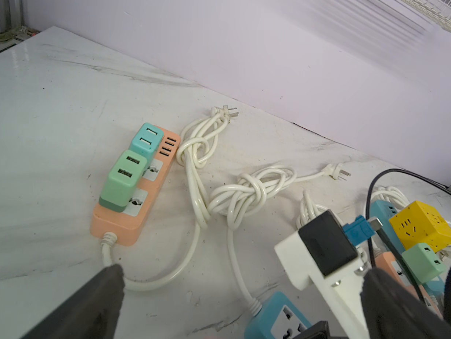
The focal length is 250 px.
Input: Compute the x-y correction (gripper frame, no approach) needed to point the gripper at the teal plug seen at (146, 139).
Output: 11.2 cm left, 3.6 cm down
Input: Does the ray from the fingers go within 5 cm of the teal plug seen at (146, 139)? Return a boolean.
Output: false
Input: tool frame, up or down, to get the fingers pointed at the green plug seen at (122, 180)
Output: down
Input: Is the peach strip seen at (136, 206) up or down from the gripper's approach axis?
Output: down
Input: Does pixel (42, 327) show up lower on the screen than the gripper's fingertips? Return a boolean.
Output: true
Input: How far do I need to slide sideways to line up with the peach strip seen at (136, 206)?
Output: 11.9 cm left
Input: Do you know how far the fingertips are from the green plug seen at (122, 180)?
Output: about 18.0 cm
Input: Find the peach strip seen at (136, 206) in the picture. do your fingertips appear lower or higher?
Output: lower
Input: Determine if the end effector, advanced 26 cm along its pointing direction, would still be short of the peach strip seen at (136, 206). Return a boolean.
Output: false
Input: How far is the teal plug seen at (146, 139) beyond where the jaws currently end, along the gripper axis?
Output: about 18.7 cm
